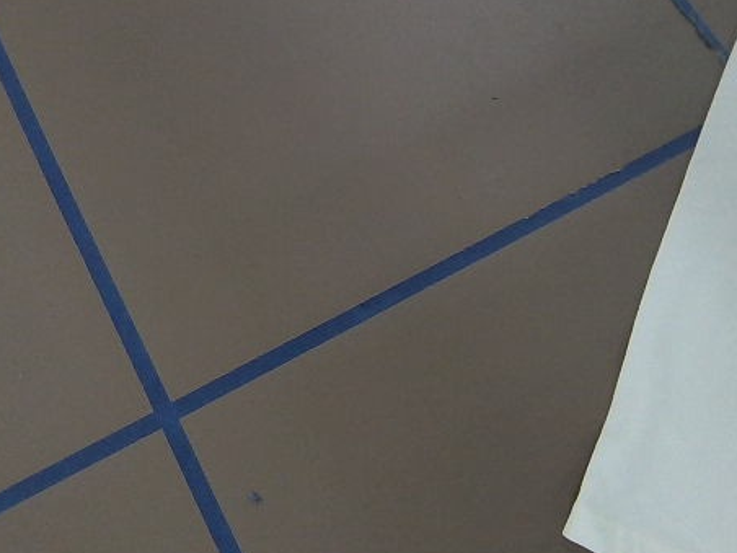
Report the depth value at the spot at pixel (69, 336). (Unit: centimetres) roughly 41.6 centimetres
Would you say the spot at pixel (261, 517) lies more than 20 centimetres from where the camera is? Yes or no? yes
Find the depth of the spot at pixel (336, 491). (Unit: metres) roughly 0.400 metres
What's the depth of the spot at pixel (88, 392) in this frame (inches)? roughly 16.1 inches
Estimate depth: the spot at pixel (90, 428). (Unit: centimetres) roughly 40.3 centimetres
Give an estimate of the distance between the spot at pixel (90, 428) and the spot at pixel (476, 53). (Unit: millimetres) roughly 318 millimetres
